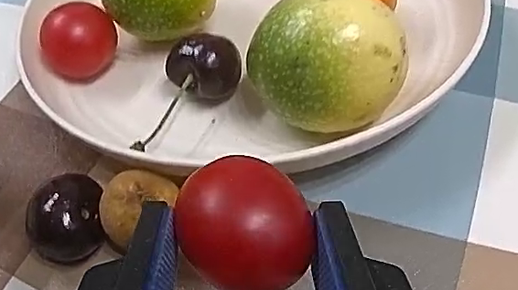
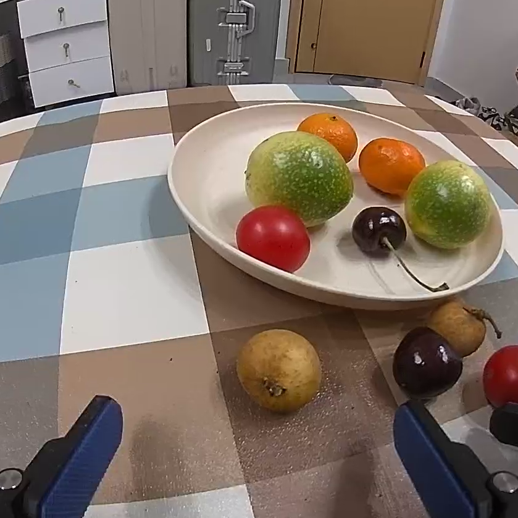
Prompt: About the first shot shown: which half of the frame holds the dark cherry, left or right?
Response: left

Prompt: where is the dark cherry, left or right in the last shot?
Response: right

